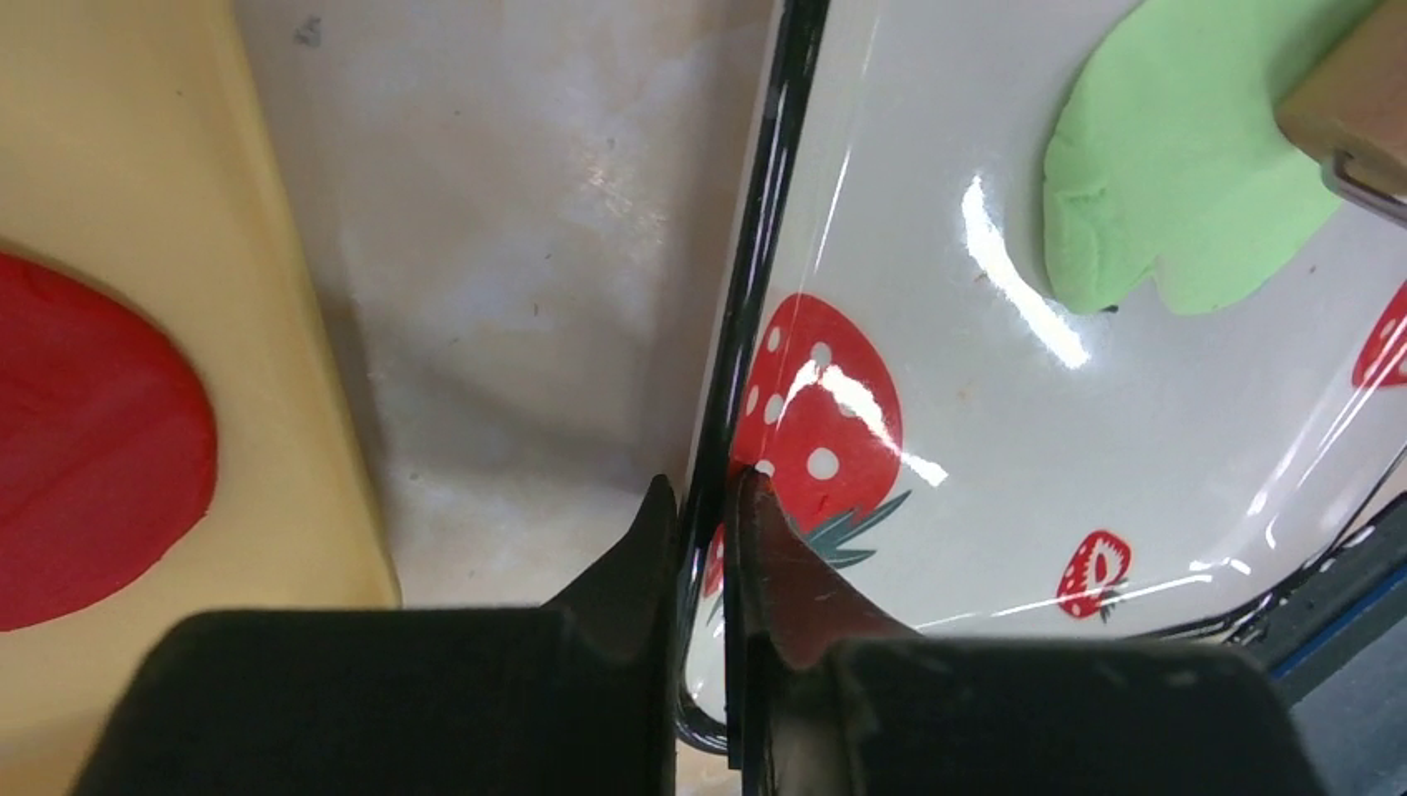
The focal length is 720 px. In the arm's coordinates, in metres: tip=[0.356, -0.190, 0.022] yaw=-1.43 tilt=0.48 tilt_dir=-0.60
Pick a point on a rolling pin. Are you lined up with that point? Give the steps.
Rolling pin: at (1341, 116)
Spot straight below the gripper: (713, 488)
Offset right in the picture ≈ 0.126 m
Offset up in the picture ≈ 0.070 m
Picture right, in the arm's axes = (cos(yaw), sin(yaw)) = (cos(-1.43), sin(-1.43)) = (0.140, -0.990)
Picture up, in the arm's axes = (-sin(yaw), cos(yaw)) = (0.990, 0.140)
Move = offset right * picture right + offset up * picture up = 0.126 * (0.140, -0.990) + 0.070 * (0.990, 0.140) = (0.087, -0.115) m
Target = tip + move = (0.356, -0.190) + (0.087, -0.115) = (0.443, -0.305) m
Length of the move = sqrt(0.087^2 + (-0.115)^2) = 0.144 m
Lined up (within 0.02 m)? 0.144 >= 0.02, so no
